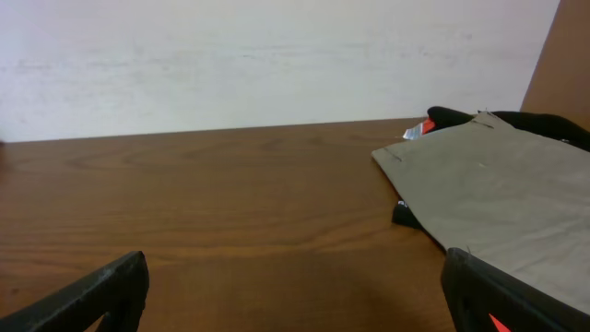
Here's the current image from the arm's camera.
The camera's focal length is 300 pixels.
1. Give me the depth of the khaki shorts at (498, 188). (in centimeters) Number only.
36.0
2. Say how much deeper pixel (586, 168) sits than pixel (325, 307). (in centimeters) Number only.
10.9
3. So how far away from us is pixel (120, 13) in this picture, in centimeters? Number only.
49.0
